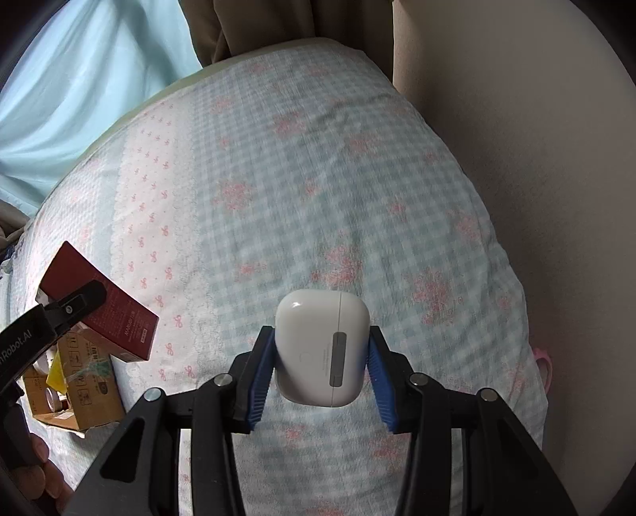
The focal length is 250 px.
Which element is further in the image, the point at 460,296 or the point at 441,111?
the point at 441,111

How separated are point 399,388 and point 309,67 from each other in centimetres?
48.1

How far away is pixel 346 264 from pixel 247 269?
0.107 metres

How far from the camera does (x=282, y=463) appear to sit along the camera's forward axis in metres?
0.206

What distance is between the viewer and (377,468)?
190mm

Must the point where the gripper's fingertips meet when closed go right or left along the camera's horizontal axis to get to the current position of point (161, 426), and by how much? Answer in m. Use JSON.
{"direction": "left", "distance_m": 0.050}

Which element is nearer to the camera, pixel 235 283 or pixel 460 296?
pixel 460 296

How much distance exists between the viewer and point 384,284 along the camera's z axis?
236 mm

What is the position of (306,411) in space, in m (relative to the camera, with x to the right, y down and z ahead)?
(-0.012, 0.142, 0.220)

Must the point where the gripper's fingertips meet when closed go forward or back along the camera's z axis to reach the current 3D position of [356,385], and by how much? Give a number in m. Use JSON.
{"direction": "back", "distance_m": 0.028}

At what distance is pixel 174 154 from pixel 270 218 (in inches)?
8.85

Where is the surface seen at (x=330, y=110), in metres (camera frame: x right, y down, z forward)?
(0.017, -0.232, 0.294)

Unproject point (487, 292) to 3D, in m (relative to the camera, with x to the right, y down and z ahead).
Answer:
(0.188, 0.023, 0.223)

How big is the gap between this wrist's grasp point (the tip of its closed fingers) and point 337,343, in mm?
31

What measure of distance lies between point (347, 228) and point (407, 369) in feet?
0.615

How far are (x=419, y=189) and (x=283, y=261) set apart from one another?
178 millimetres

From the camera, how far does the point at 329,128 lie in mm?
286

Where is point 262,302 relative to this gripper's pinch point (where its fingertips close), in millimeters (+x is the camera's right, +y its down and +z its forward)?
(-59, -5, 120)

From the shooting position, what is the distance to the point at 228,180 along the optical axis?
285mm

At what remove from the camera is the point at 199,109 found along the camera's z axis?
0.328 metres

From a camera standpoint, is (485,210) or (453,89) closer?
(485,210)

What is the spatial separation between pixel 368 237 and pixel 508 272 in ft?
0.608

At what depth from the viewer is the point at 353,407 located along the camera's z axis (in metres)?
0.213

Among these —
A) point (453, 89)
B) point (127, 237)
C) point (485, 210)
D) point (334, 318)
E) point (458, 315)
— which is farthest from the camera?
point (453, 89)

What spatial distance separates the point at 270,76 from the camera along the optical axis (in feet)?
1.063

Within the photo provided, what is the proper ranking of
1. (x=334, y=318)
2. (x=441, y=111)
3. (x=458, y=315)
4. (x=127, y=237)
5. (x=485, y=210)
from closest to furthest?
(x=334, y=318), (x=458, y=315), (x=485, y=210), (x=127, y=237), (x=441, y=111)

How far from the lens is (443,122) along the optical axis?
0.419 metres
